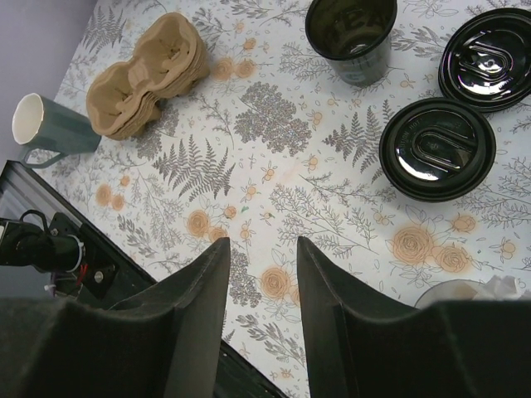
Were the wrist camera rolled upside down about its lens axis, would the brown pulp cup carrier show up to the right or left of the black lid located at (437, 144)?
right
Where would you grab the brown pulp cup carrier, its right or left side, to pull it out toward the nearest side edge of the image?
left
Once the picture is given a quarter turn to the right, is the black lid positioned higher or lower than the black coffee cup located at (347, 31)?
lower
If you faced the camera, which of your ears, right or left, would be nearer to the black coffee cup?
left
Scanning the photo bottom row first and moving up, which gets encountered later, the black coffee cup or the black lid?
the black coffee cup
